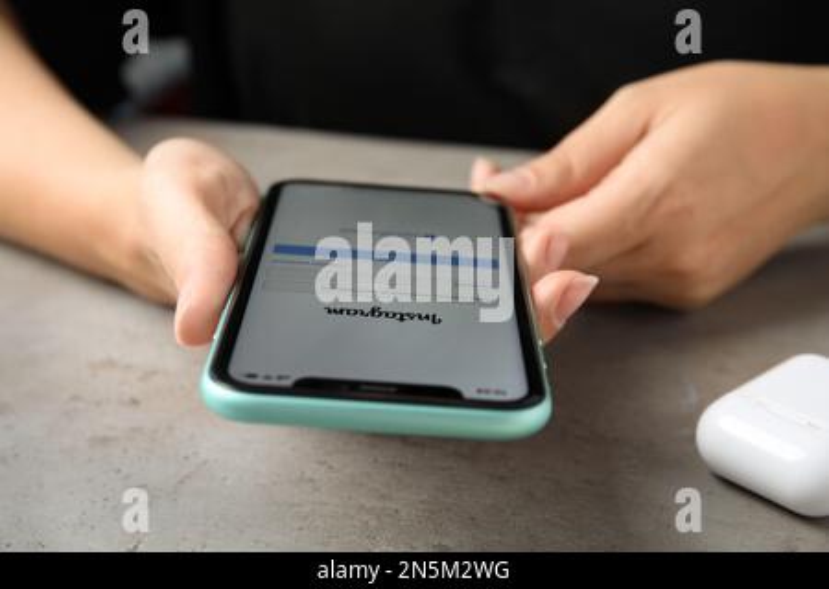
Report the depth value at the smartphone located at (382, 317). 35.7 cm
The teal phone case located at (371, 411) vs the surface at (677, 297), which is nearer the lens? the teal phone case located at (371, 411)
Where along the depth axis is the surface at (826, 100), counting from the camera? 46.0 cm
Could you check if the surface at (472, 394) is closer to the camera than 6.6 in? no
